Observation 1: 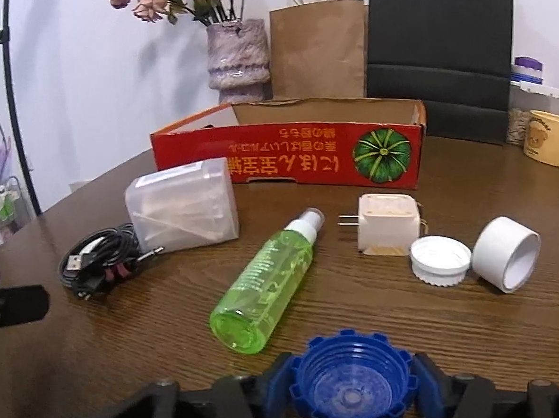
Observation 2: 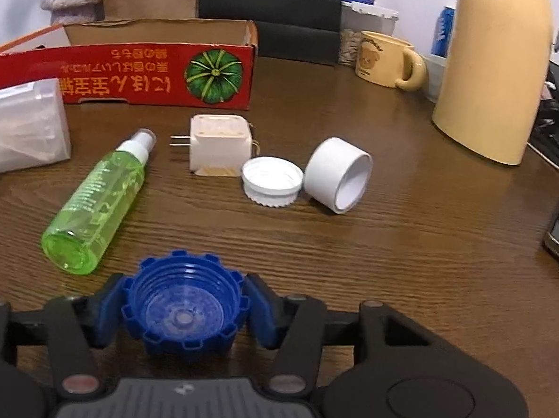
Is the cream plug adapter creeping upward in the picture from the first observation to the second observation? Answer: yes
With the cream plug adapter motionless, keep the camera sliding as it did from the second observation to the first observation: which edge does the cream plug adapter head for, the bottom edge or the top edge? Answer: the bottom edge
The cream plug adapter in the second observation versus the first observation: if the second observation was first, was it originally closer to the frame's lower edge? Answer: no
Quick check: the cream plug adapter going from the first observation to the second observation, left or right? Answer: left
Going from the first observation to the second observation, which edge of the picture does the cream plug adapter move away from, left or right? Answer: right
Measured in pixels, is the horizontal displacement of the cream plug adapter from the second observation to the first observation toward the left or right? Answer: right
